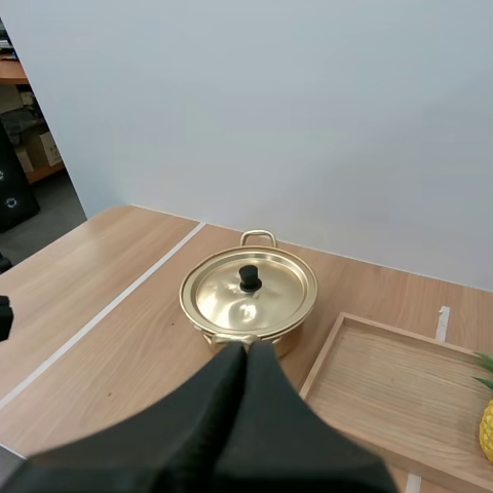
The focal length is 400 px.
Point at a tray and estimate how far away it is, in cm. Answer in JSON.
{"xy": [394, 387], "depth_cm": 45.2}
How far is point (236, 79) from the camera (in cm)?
55.6
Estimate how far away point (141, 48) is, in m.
0.59
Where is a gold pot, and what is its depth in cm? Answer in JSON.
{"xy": [253, 293], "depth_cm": 48.2}
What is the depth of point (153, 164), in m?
0.72
